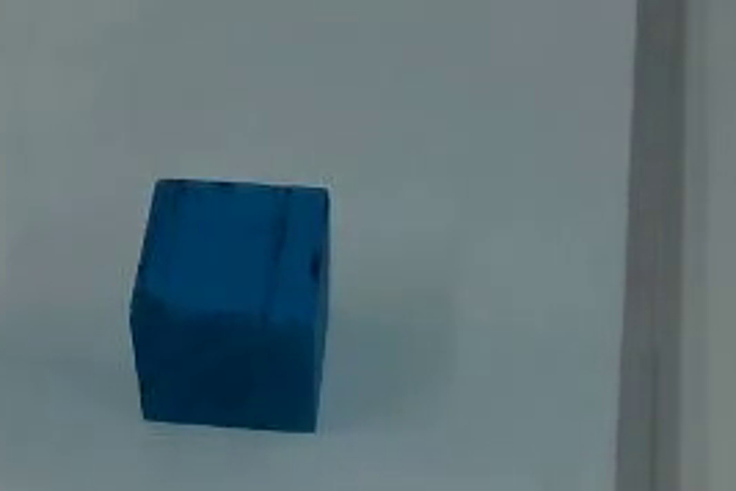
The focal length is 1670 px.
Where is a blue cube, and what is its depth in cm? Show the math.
Position in the image: (235, 257)
Edges: (220, 426), (238, 184)
Size in the image = sqrt((238 - 220)^2 + (426 - 184)^2) = 243 px
True size ≈ 6.7 cm
Distance = focal length * true size / size in the image = 1670 * 6.7 / 243 = 46.0 cm
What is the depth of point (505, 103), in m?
0.553
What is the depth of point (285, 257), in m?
0.439
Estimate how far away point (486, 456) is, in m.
0.461
